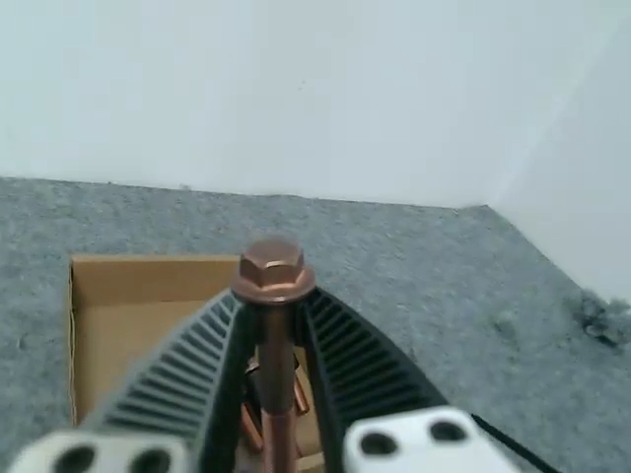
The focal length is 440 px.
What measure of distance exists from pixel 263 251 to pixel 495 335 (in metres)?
0.400

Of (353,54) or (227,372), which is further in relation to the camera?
(353,54)

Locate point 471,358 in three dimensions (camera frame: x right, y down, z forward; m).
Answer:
(0.143, 0.108, 0.406)

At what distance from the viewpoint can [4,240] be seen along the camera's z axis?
30.9 cm

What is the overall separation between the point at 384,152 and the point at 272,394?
0.455 metres

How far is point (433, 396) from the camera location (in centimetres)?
8.4

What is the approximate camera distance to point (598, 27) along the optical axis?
57.2cm

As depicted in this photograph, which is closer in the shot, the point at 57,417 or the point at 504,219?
the point at 57,417

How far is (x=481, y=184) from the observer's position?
68.6cm

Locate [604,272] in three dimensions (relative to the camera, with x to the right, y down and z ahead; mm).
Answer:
(391, 44, 601)

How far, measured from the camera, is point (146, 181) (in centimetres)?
42.5

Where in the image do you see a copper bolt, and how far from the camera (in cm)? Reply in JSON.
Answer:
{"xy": [274, 355], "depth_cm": 12.0}

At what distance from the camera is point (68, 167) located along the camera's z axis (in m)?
0.383

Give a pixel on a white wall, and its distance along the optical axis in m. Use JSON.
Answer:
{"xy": [296, 89], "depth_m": 0.434}

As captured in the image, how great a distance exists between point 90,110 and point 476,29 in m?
0.399

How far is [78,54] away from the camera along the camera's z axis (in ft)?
1.086

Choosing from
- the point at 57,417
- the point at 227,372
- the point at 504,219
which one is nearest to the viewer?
the point at 227,372

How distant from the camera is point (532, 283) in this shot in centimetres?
58.5

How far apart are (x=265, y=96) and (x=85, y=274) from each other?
240 millimetres
